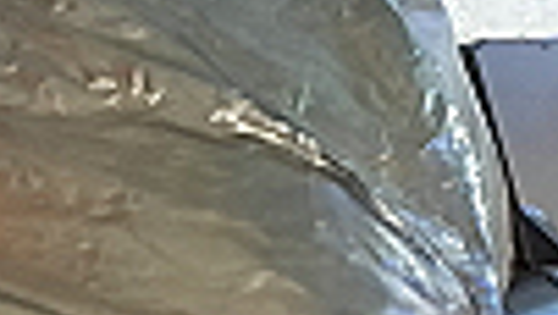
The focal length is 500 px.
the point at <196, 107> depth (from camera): 15.4 cm
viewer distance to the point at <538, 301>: 38.2 cm
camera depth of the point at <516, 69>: 52.6 cm
